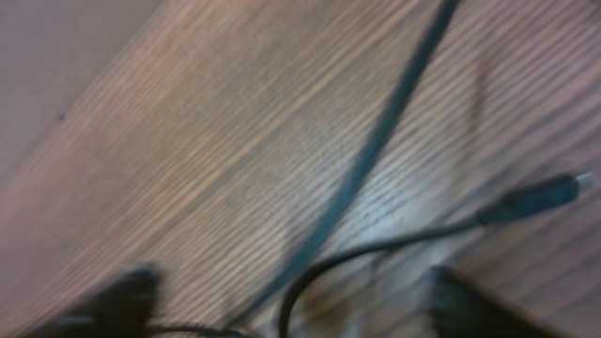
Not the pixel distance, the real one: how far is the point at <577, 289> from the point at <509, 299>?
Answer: around 22 mm
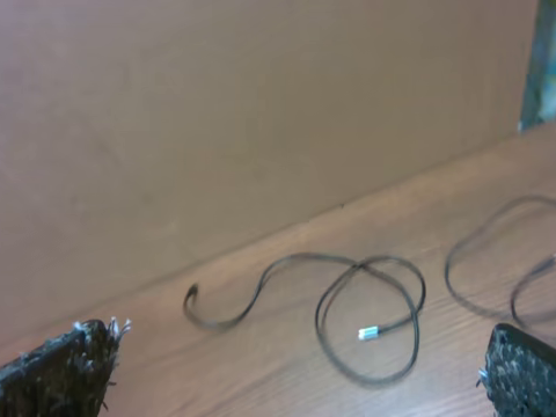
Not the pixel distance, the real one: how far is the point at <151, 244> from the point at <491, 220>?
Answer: around 597 mm
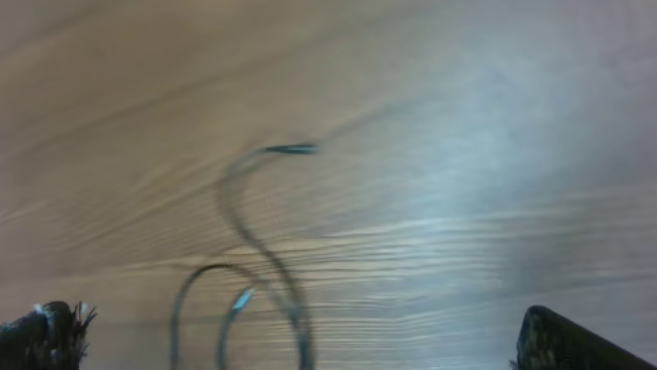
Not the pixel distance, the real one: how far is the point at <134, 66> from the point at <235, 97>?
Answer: around 173 mm
